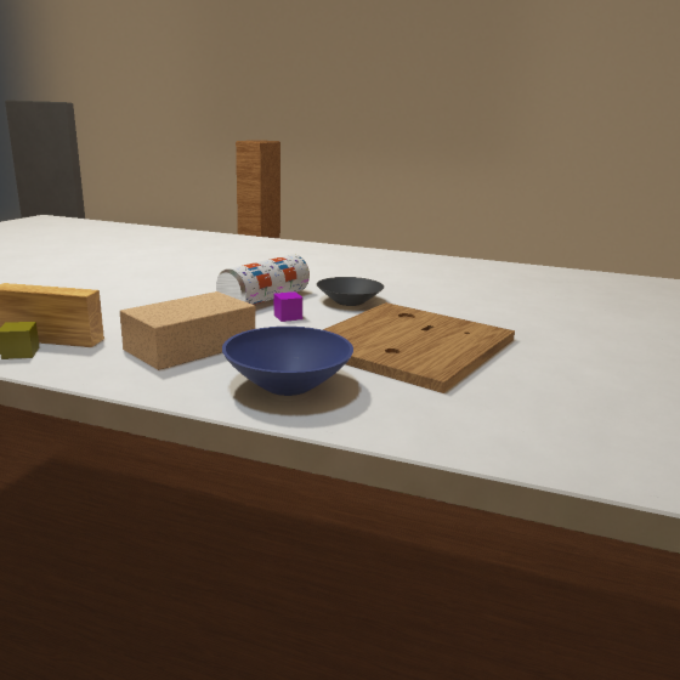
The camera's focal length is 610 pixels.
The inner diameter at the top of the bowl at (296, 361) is 112mm.
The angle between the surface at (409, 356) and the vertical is 90 degrees.
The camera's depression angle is 20 degrees.
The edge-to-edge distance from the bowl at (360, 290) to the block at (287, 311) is 46mm.
